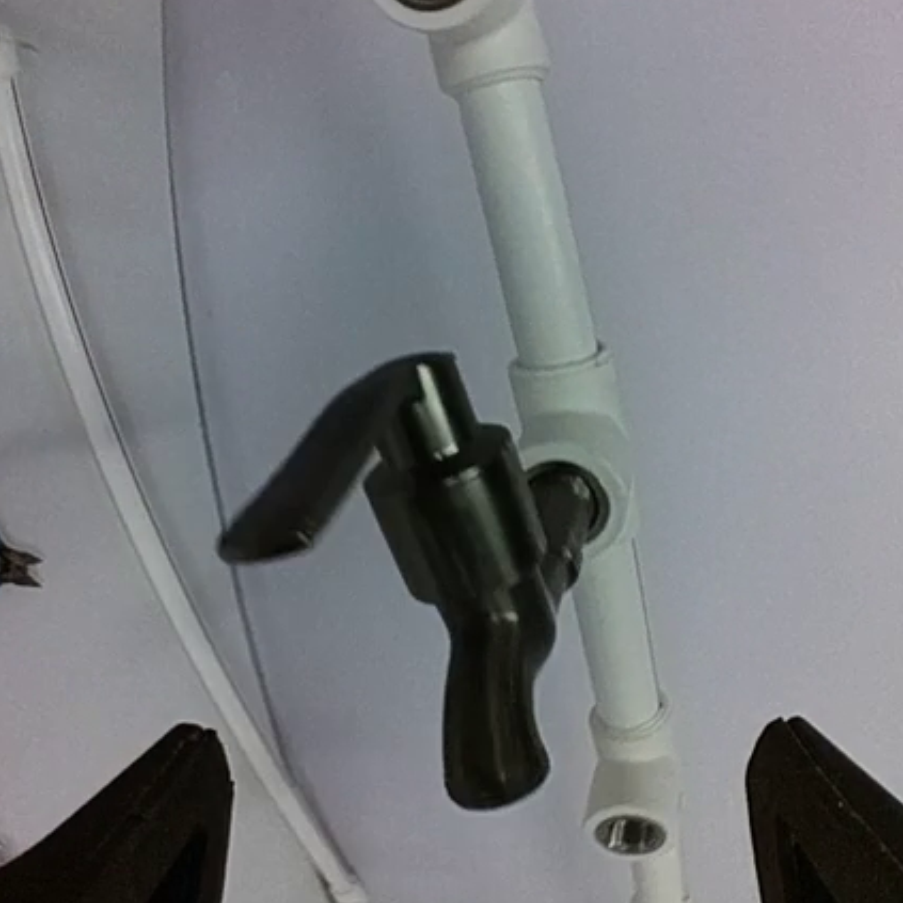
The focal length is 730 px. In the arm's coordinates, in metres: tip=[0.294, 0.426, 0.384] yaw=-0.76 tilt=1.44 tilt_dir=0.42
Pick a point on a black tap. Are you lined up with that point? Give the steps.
Black tap: at (483, 539)
Where the gripper would land if lowered vertically: left of the picture
Offset right in the picture ≈ 0.012 m
Offset up in the picture ≈ 0.044 m
Picture right, in the arm's axes = (cos(yaw), sin(yaw)) = (cos(-0.76), sin(-0.76)) = (0.725, -0.689)
Picture up, in the arm's axes = (-sin(yaw), cos(yaw)) = (0.689, 0.725)
Move = offset right · picture right + offset up · picture up = 0.012 · (0.725, -0.689) + 0.044 · (0.689, 0.725) = (0.039, 0.024) m
Target = tip + move = (0.294, 0.426) + (0.039, 0.024) = (0.333, 0.450) m
Distance to move = √(0.039² + 0.024²) = 0.046 m
Lined up (within 0.02 m)? 0.046 ≥ 0.02, so no
